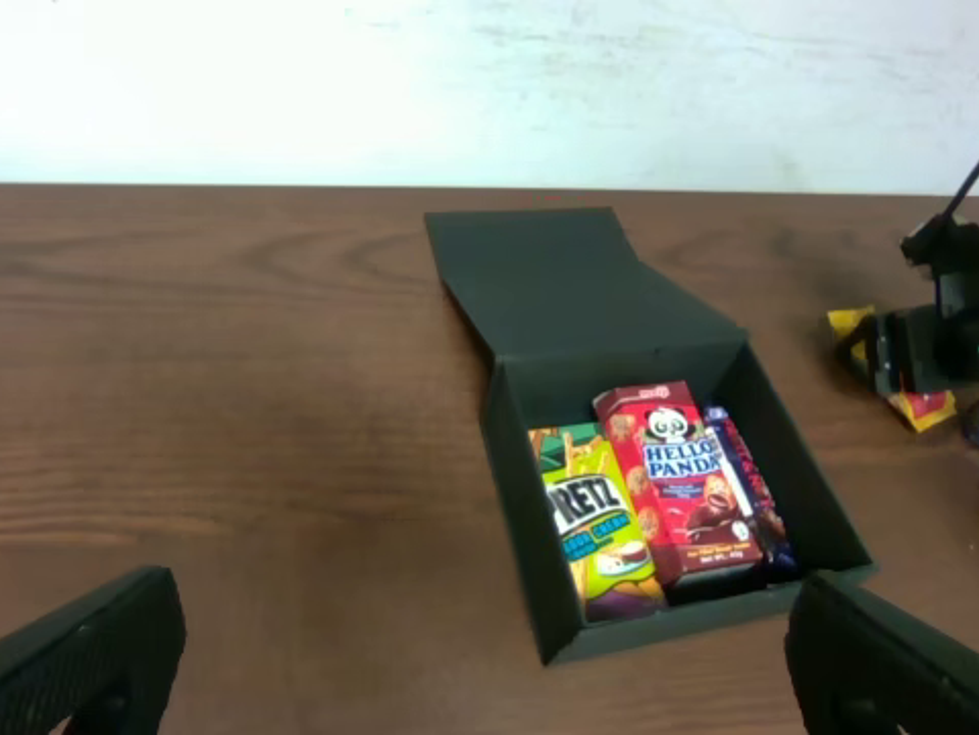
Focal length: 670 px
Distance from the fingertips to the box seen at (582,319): 43.0 centimetres.
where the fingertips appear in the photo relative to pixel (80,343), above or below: Below.
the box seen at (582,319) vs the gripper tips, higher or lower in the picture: Higher.
